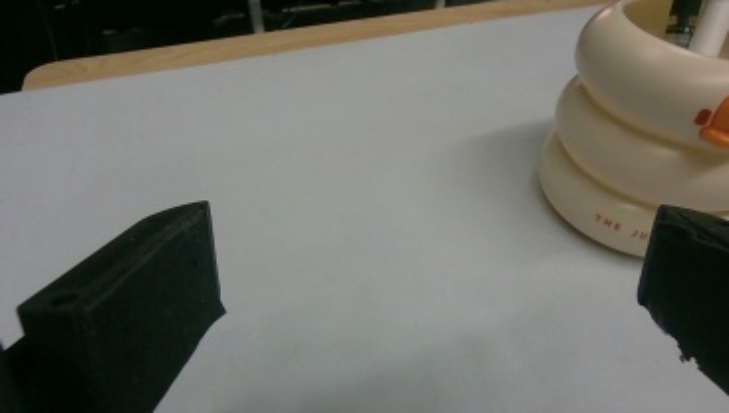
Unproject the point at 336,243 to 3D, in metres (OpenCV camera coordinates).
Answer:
(-0.014, 0.018, 0.217)

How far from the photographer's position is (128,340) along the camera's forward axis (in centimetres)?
6.5

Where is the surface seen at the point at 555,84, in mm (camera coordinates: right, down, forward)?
(153, -98, 336)

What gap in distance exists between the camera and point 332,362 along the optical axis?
0.172 metres

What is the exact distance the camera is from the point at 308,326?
18.4 centimetres

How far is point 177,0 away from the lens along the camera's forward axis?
1.517 m

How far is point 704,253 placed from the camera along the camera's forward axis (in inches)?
2.69

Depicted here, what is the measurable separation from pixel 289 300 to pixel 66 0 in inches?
63.26

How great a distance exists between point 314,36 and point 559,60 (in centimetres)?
24.0

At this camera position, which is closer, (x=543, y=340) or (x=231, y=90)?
(x=543, y=340)

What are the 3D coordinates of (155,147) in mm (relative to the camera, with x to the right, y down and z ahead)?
(-129, -37, 275)

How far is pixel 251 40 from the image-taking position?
1.439 ft

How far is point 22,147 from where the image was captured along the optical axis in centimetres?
27.5

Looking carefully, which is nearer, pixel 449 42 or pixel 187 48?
pixel 449 42

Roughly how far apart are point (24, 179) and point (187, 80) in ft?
0.426

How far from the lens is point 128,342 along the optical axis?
6.5cm

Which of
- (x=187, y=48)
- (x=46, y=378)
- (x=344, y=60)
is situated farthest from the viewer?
(x=187, y=48)

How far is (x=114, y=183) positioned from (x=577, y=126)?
0.247 m

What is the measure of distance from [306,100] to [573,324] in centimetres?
22.8

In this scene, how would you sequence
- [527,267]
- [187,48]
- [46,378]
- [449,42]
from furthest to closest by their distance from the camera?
[187,48]
[449,42]
[527,267]
[46,378]

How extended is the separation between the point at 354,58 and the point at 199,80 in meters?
0.125

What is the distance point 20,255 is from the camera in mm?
213

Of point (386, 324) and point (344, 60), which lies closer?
point (386, 324)
